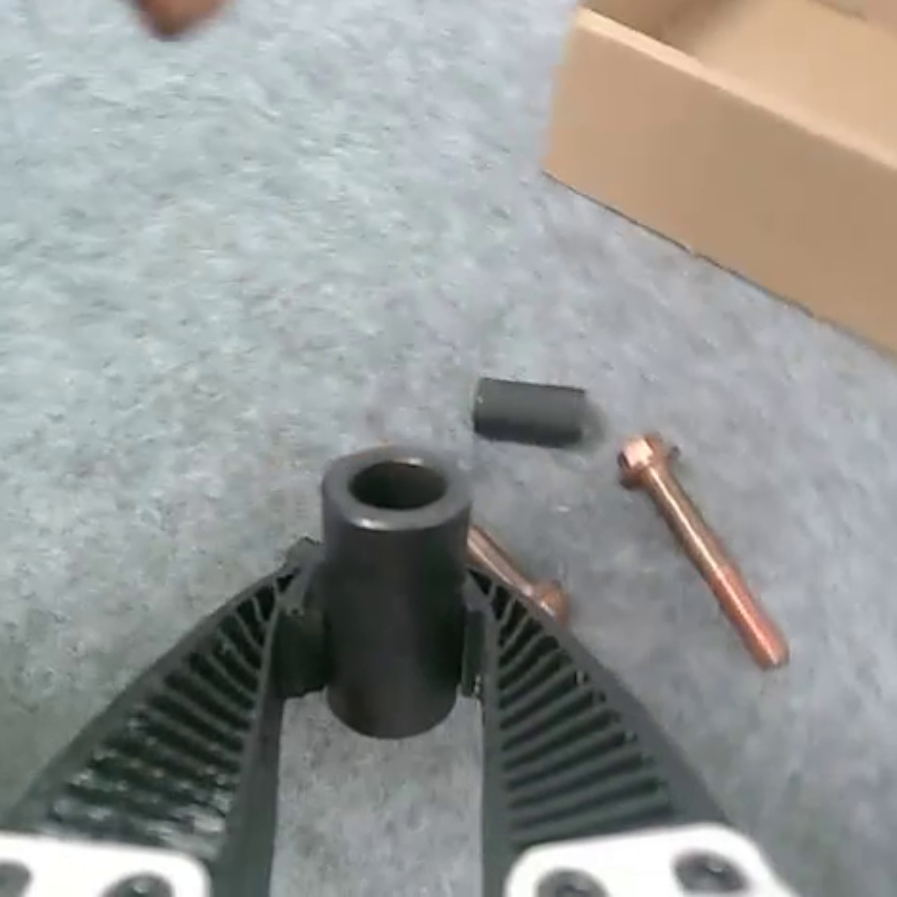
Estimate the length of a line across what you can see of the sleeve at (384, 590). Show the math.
Physical span ≈ 1.9 cm
Edges: (319, 590), (460, 592)
Apparent span = √((460 - 319)² + (592 - 590)²) = 141 px
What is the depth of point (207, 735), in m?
0.090
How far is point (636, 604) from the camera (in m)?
0.255
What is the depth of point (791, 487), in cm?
27.8
